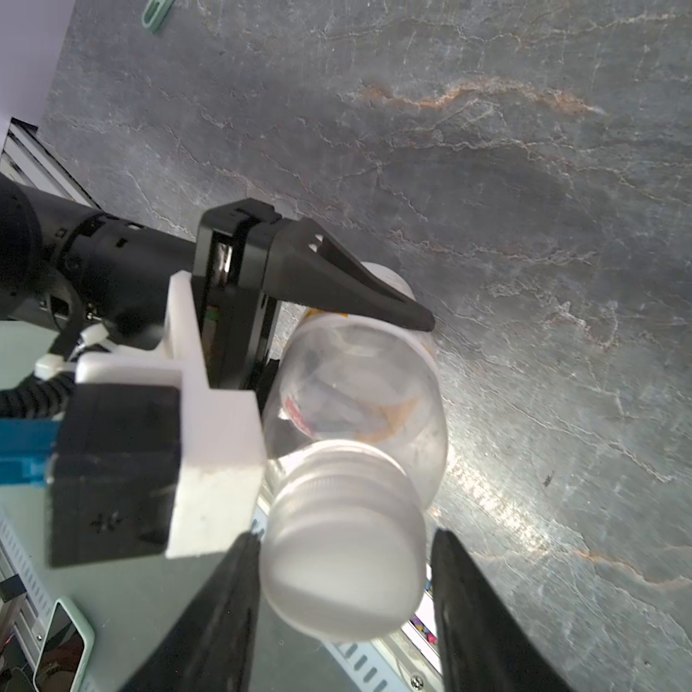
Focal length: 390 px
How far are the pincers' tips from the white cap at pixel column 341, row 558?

Distance from the claw tips to the white cap at pixel column 341, row 558 is estimated at 9 mm.

